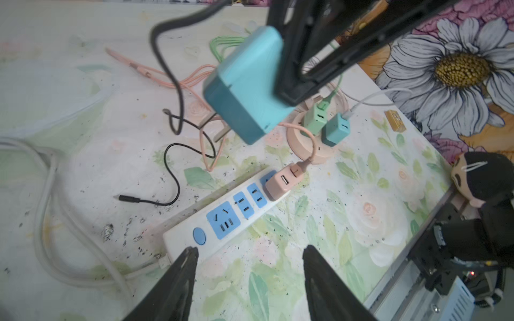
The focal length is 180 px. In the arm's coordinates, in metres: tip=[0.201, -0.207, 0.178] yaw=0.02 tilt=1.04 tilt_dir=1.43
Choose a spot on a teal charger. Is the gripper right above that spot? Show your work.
Teal charger: at (240, 85)
Spot straight below the gripper: (214, 268)
Offset right in the picture ≈ -0.018 m, ignoring height (the point only appears right of the landing spot because of the viewpoint)
Offset up in the picture ≈ 0.066 m
Picture right, in the arm's axes = (cos(yaw), sin(yaw)) = (cos(0.02), sin(0.02)) = (1.000, 0.020)
Picture up, in the arm's axes = (-sin(yaw), cos(yaw)) = (-0.020, 1.000)
Move = offset right × picture right + offset up × picture up = -0.018 × (1.000, 0.020) + 0.066 × (-0.020, 1.000) = (-0.019, 0.066) m
New position = tip + move = (0.201, -0.207) + (-0.019, 0.066) = (0.182, -0.141) m
Length of the move = √((-0.019)² + 0.066²) = 0.069 m
Lined up (within 0.02 m)? 0.069 ≥ 0.02, so no
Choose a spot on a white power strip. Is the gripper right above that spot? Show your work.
White power strip: at (206, 231)
Spot straight below the gripper: (214, 268)
Offset right in the picture ≈ -0.017 m
Offset up in the picture ≈ 0.035 m
Picture right, in the arm's axes = (cos(yaw), sin(yaw)) = (cos(0.02), sin(0.02)) = (1.000, 0.020)
Picture up, in the arm's axes = (-sin(yaw), cos(yaw)) = (-0.020, 1.000)
Move = offset right × picture right + offset up × picture up = -0.017 × (1.000, 0.020) + 0.035 × (-0.020, 1.000) = (-0.018, 0.035) m
New position = tip + move = (0.201, -0.207) + (-0.018, 0.035) = (0.183, -0.172) m
Length of the move = √((-0.018)² + 0.035²) = 0.039 m
Lined up (within 0.02 m)? 0.039 ≥ 0.02, so no
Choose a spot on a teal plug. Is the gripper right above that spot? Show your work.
Teal plug: at (336, 129)
Spot straight below the gripper: (214, 268)
Offset right in the picture ≈ 0.184 m
Offset up in the picture ≈ 0.192 m
Picture right, in the arm's axes = (cos(yaw), sin(yaw)) = (cos(0.02), sin(0.02)) = (1.000, 0.020)
Picture up, in the arm's axes = (-sin(yaw), cos(yaw)) = (-0.020, 1.000)
Move = offset right × picture right + offset up × picture up = 0.184 × (1.000, 0.020) + 0.192 × (-0.020, 1.000) = (0.180, 0.196) m
New position = tip + move = (0.201, -0.207) + (0.180, 0.196) = (0.381, -0.011) m
Length of the move = √(0.180² + 0.196²) = 0.266 m
Lined up (within 0.02 m)? 0.266 ≥ 0.02, so no
